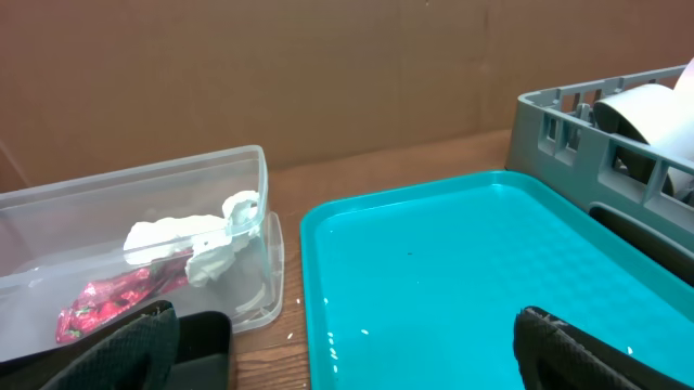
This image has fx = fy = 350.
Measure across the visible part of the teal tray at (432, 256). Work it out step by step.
Actual size: about 31.6 cm
Edge pixels: (305, 285), (672, 275)
Apparent size = sqrt((672 - 305)^2 + (285 - 275)^2) = 367 px
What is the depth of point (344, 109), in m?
0.595
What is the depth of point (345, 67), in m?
0.562
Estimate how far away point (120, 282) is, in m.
0.273
